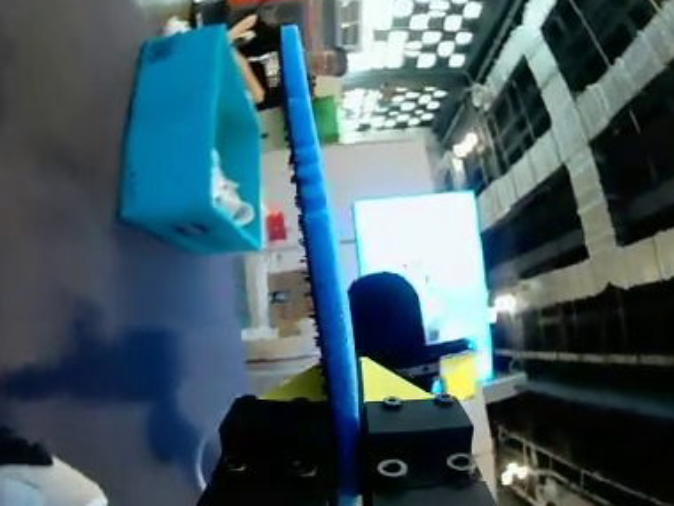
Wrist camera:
the surface at (249, 96) camera distance: 0.72 m
Euclidean the surface at (59, 148)–the surface at (376, 208): 1.64 m
the surface at (630, 315) → the surface at (249, 96) length: 6.16 m
depth reading for the surface at (485, 137): 7.61 m
spatial distance the surface at (485, 137) to the surface at (149, 318): 8.37 m
